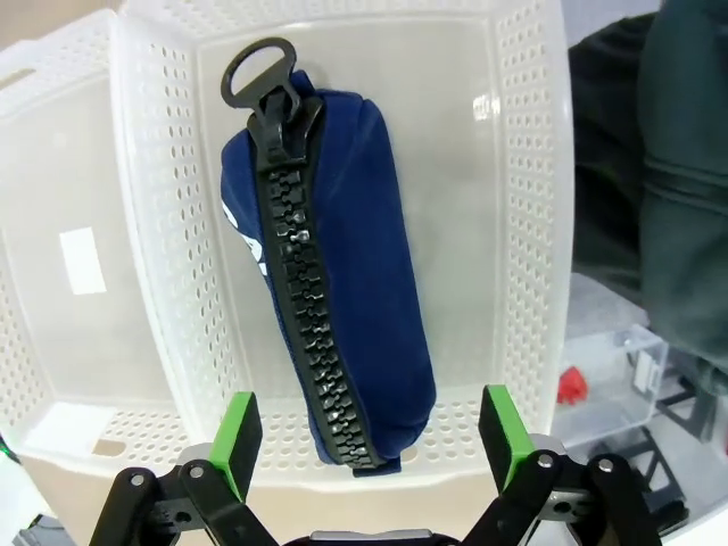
Report the depth value at point (407, 39). In mm, please. Number only. 214
Report the depth value at point (40, 270). In mm, please. Number only. 260
Report the depth value at point (203, 421). In mm, please. Number only. 224
Report the depth value at point (175, 336). In mm, please. Number only. 206
